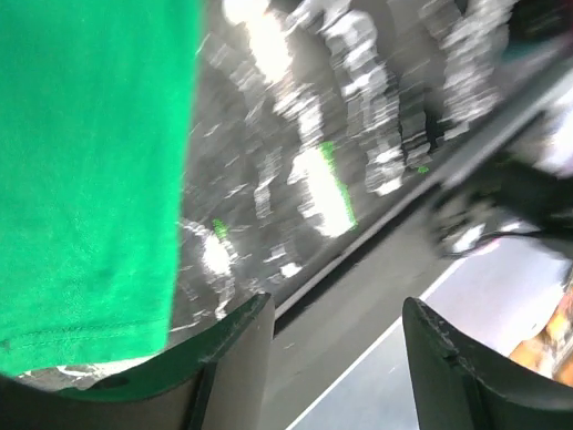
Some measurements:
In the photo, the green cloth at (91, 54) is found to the left of the gripper.
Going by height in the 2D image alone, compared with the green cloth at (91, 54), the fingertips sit lower.
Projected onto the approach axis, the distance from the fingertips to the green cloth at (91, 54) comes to 8.2 cm.
